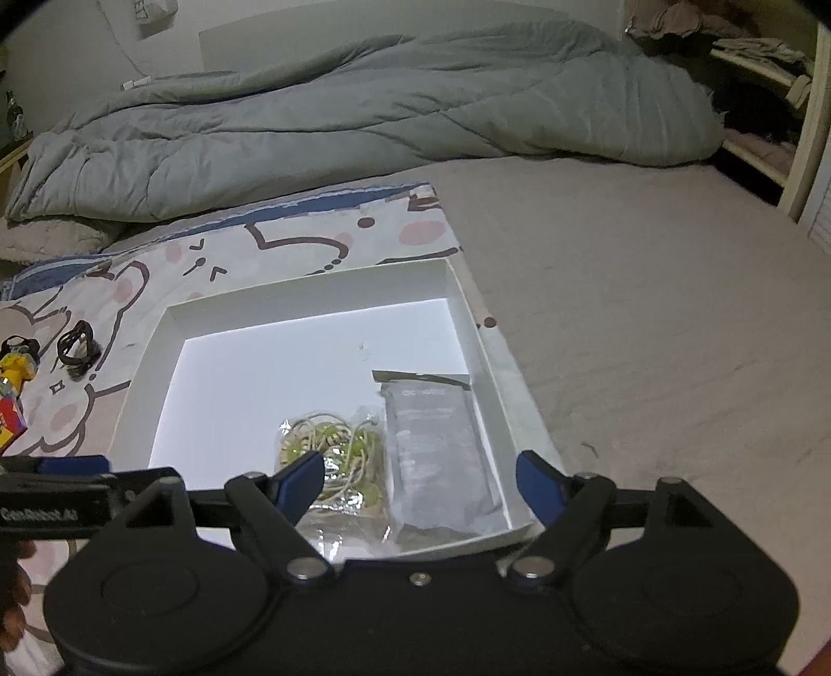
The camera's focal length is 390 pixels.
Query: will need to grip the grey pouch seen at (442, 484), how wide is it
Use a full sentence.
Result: In reality, the grey pouch seen at (442, 484) is 6.8 centimeters wide.
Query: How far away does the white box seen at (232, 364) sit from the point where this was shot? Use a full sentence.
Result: The white box seen at (232, 364) lies at roughly 36.0 centimeters from the camera.
